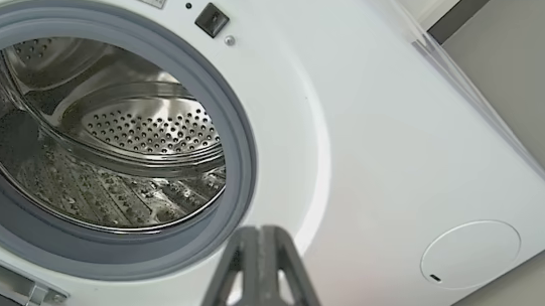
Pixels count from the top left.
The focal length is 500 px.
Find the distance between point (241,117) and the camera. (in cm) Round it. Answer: Approximately 49cm.
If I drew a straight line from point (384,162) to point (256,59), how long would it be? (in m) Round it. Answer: Approximately 0.16m.
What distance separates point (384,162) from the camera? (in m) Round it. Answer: Approximately 0.50m.
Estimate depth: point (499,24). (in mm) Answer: Approximately 954mm.
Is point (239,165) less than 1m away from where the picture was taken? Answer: Yes.
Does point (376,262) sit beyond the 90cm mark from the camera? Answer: No.
